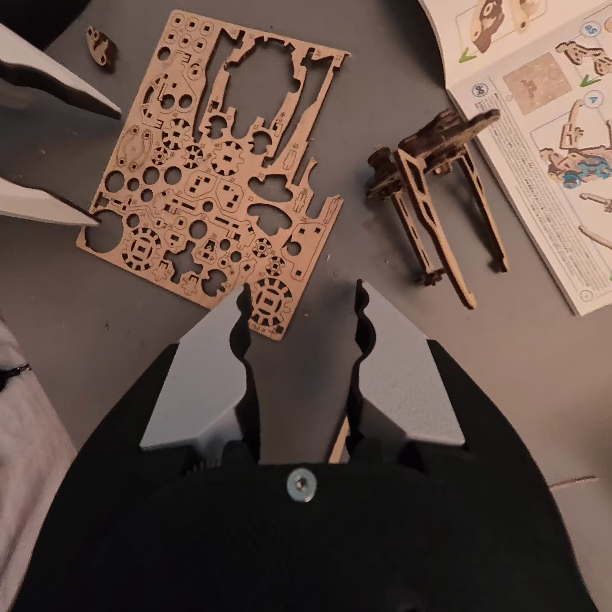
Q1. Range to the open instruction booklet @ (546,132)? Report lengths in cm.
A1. 14.7

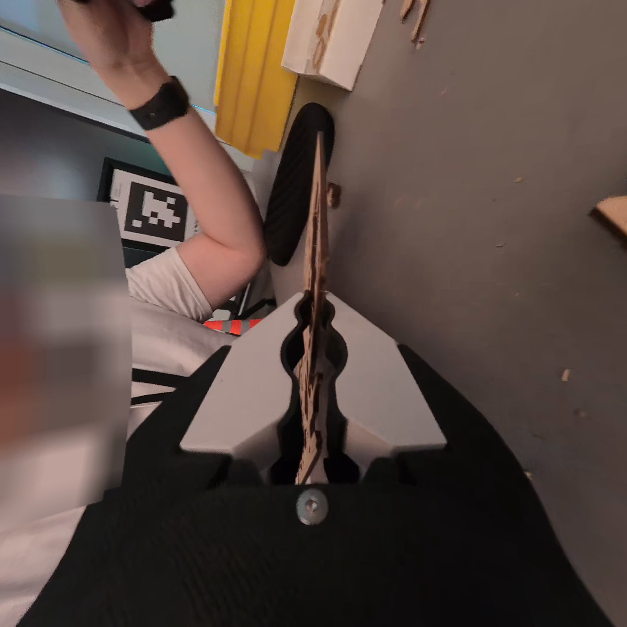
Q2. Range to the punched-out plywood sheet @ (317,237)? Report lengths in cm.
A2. 12.6

